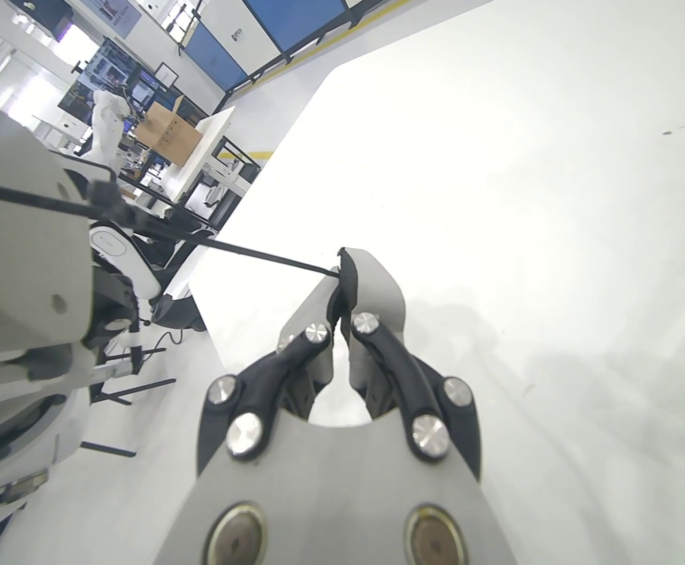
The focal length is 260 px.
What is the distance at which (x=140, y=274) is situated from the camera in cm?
147.3

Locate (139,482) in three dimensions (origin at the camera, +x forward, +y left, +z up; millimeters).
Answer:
(1509, 1332, -1372)

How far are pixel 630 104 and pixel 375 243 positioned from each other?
20.9 cm

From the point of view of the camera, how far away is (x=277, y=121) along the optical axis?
247.3 centimetres

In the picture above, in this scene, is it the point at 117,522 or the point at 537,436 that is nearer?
the point at 537,436

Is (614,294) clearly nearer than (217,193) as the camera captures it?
Yes

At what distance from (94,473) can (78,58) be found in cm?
491.9

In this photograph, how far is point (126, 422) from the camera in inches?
74.88

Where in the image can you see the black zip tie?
[257,256]

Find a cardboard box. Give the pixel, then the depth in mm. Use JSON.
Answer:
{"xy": [169, 131], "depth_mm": 1280}

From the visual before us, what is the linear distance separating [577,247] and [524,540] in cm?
16.3

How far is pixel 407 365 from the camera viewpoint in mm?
74

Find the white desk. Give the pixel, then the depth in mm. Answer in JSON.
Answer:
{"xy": [509, 161], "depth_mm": 205}

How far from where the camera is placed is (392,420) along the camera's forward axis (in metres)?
0.06

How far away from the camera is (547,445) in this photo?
0.13 meters

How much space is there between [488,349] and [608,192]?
12.7cm

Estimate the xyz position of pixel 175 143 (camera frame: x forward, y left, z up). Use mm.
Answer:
(1305, 942, 688)

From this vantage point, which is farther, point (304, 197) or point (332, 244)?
point (304, 197)

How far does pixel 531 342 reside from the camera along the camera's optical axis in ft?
0.48

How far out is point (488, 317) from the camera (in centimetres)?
16.6
